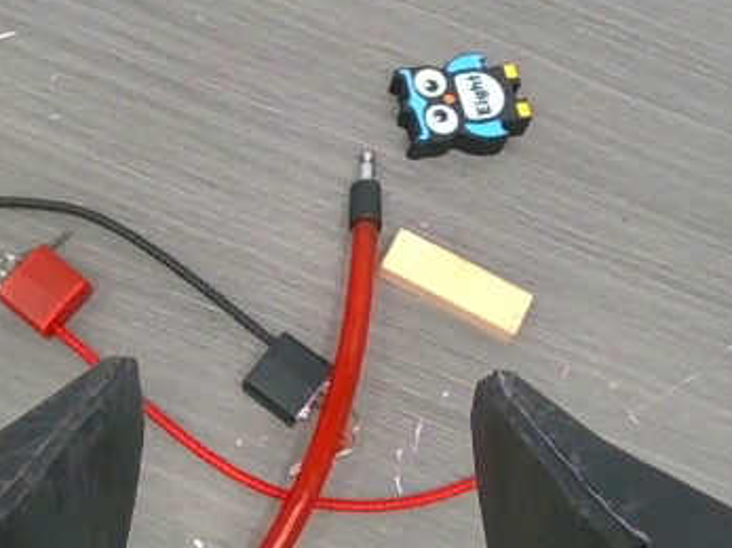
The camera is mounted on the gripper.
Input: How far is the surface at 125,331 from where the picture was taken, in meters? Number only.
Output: 0.439
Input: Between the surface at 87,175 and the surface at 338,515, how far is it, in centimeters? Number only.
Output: 21.4
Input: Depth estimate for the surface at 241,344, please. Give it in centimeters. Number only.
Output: 44.6
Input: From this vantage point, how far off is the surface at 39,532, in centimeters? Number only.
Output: 9.3
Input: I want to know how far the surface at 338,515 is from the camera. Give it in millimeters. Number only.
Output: 422
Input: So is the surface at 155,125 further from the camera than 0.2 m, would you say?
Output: Yes
